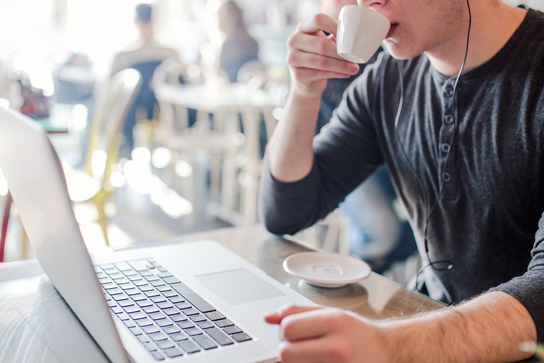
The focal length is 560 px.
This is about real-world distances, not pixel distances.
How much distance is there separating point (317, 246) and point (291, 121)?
1704 mm

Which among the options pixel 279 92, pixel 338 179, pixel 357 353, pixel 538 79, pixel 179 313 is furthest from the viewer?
pixel 279 92

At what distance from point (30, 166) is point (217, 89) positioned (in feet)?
11.1

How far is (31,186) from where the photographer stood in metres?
0.63

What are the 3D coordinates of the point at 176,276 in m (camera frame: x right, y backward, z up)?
(-0.14, -0.82, -0.14)

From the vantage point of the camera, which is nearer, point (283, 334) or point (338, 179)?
point (283, 334)

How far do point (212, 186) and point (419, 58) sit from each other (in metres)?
3.02

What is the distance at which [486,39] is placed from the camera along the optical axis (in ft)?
3.29

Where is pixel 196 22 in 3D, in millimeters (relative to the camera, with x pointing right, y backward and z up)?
(-1030, -7692, 2171)

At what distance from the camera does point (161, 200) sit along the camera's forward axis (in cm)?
393

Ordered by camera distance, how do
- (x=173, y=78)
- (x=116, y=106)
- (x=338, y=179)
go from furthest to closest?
(x=173, y=78) > (x=116, y=106) > (x=338, y=179)

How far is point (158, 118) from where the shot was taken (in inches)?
187

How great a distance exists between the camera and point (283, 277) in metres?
0.86

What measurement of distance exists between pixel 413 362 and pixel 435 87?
681 mm

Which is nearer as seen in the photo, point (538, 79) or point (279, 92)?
point (538, 79)

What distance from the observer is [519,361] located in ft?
2.08

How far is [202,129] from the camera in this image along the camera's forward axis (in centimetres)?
428

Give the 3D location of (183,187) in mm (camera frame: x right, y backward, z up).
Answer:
(-670, -4280, -49)

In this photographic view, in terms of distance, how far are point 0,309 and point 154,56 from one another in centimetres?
397

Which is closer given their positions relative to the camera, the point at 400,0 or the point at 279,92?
the point at 400,0

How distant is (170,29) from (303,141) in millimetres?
7617

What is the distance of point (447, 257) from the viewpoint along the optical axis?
1071mm

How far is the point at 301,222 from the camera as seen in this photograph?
1.11m
